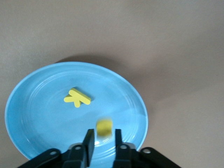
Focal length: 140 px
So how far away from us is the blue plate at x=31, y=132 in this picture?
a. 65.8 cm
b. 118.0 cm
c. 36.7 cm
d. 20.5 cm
d. 20.5 cm
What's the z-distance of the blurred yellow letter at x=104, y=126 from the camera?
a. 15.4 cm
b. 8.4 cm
a. 15.4 cm
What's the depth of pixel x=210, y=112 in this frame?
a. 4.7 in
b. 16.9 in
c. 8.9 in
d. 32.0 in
c. 8.9 in
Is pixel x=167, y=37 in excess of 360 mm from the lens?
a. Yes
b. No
b. No
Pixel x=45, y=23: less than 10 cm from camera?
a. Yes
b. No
b. No
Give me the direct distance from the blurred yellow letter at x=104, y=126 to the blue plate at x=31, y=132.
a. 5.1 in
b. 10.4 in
a. 5.1 in
